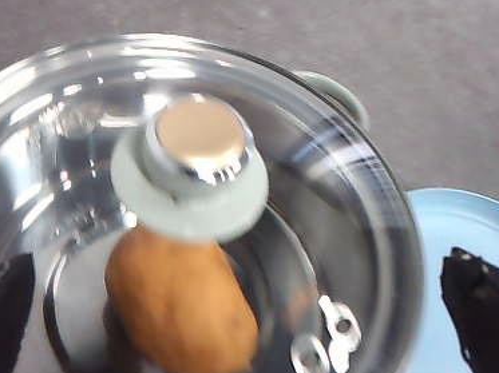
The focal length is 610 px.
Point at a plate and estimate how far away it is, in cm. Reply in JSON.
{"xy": [470, 221], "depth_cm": 50.4}
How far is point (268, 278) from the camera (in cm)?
38.8
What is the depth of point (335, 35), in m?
0.644
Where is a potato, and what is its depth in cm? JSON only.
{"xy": [179, 301], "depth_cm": 30.6}
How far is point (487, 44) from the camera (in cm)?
68.7
